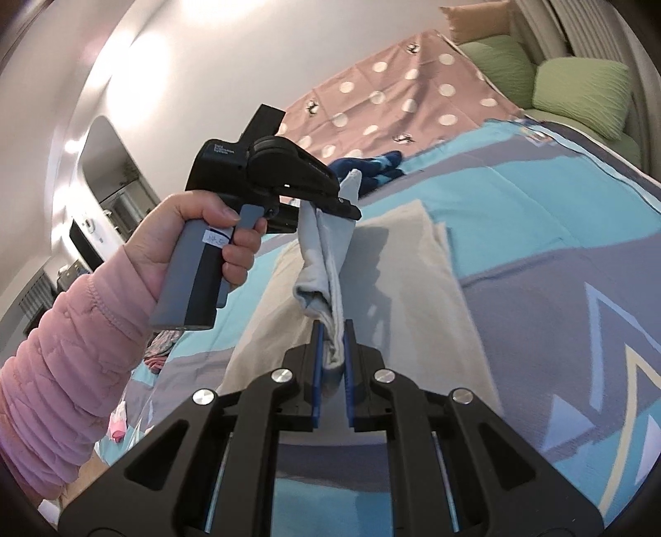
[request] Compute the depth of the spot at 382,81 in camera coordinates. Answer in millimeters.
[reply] About 920 millimeters
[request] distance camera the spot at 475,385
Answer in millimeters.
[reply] About 125 millimeters
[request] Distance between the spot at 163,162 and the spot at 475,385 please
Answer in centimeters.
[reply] About 216.2 centimeters
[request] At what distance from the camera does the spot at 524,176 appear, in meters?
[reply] About 0.284 meters
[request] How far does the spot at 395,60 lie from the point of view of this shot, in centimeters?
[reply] About 87.5 centimeters
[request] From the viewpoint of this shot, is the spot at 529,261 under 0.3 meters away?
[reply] Yes
